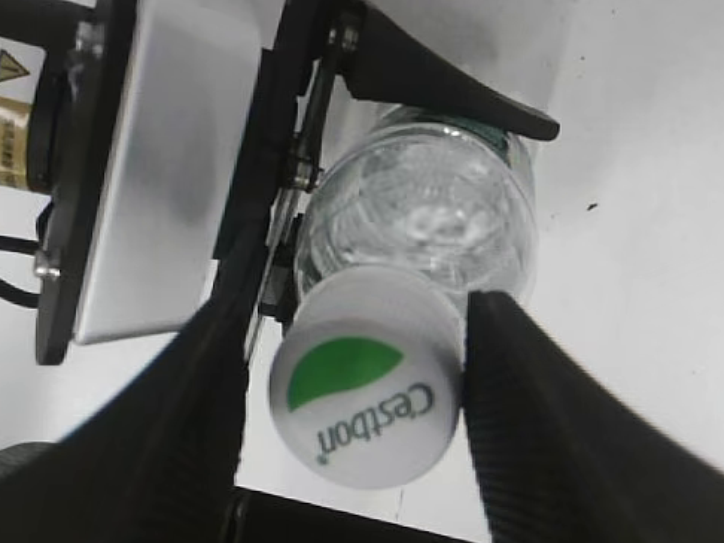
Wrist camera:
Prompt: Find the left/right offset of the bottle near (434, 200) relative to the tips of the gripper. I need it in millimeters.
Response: Right by 19 mm.

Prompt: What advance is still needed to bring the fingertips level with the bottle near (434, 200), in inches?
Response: Around 2.1 in.

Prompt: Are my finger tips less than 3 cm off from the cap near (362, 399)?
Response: Yes.

